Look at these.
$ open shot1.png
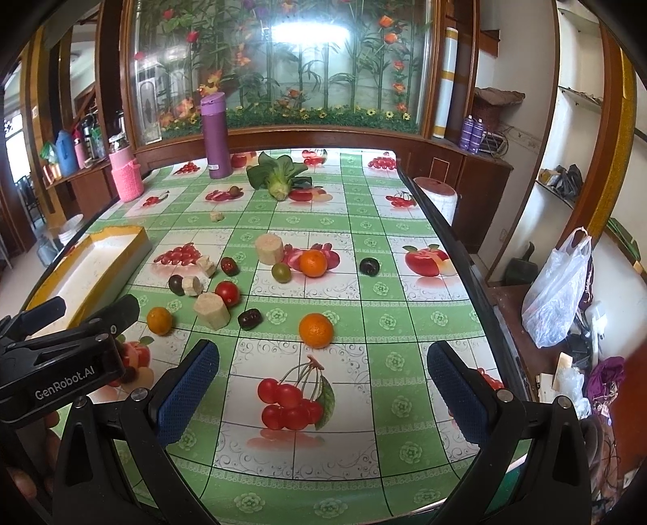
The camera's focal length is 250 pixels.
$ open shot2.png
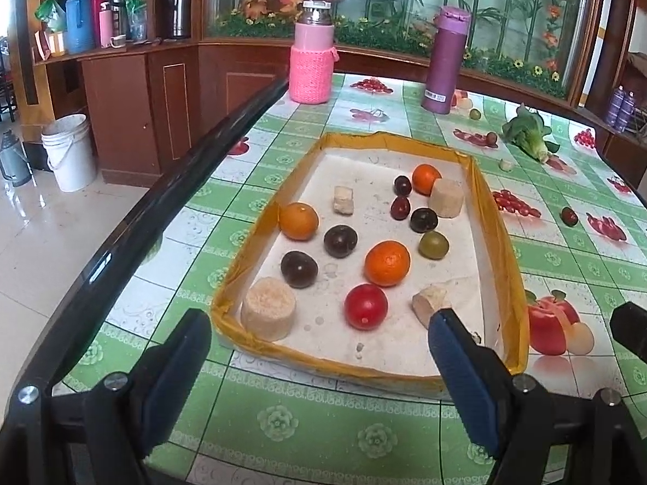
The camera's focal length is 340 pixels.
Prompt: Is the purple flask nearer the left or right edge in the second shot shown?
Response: right

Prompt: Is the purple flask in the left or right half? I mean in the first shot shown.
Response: left

